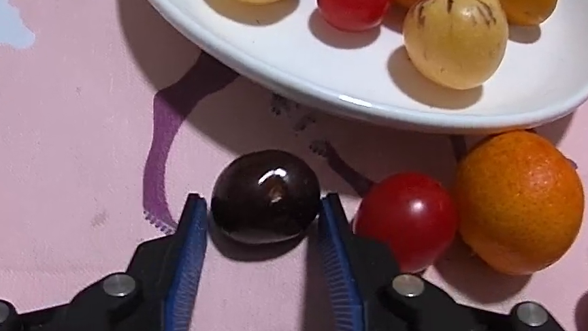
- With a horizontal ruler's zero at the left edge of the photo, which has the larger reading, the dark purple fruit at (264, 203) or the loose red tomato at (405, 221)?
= the loose red tomato
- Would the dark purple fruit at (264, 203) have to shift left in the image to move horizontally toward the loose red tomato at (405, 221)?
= no
